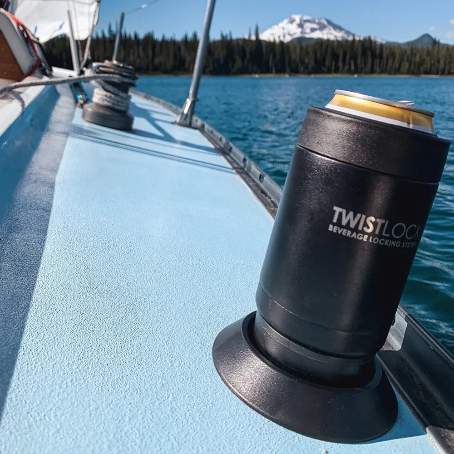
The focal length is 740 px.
The 3D distance between the round mounting disc @ [302, 392] and the can lid @ [382, 111] comes to 17 centimeters.
The z-distance from the camera to the round mounting disc @ [302, 392] is 43 centimeters.
The range from the camera to the can lid @ [382, 111] is 39 centimeters.
By real-world size, the winner out of the can lid @ [382, 111] and the round mounting disc @ [302, 392] is the round mounting disc.
